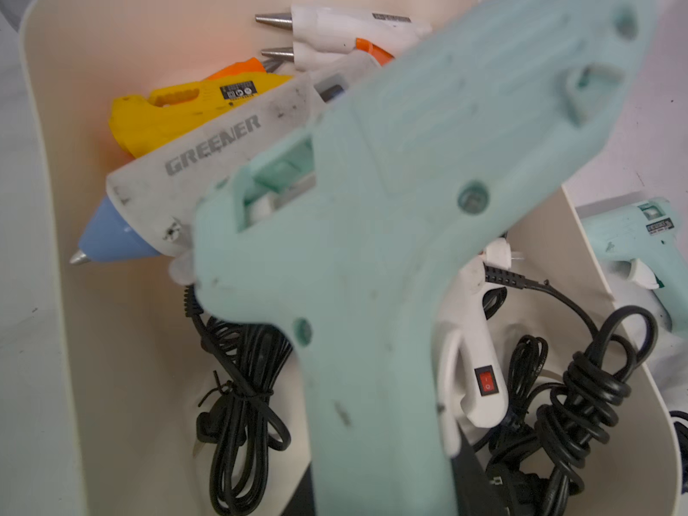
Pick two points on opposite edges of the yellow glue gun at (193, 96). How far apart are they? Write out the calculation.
Physical span ≈ 9.6 cm
Opposite edges: (113, 134), (262, 64)
Span in the image = sqrt((262 - 113)^2 + (134 - 64)^2) = 165 px
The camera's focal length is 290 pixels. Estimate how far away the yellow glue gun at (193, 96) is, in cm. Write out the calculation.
Distance = focal length * physical span / span in the image = 290 * 9.6 / 165 = 16.9 cm
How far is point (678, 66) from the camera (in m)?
0.305
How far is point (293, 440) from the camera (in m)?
0.182
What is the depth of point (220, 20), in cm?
17.4
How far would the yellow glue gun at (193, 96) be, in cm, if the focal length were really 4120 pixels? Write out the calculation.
Distance = focal length * physical span / span in the image = 4120 * 9.6 / 165 = 239.7 cm
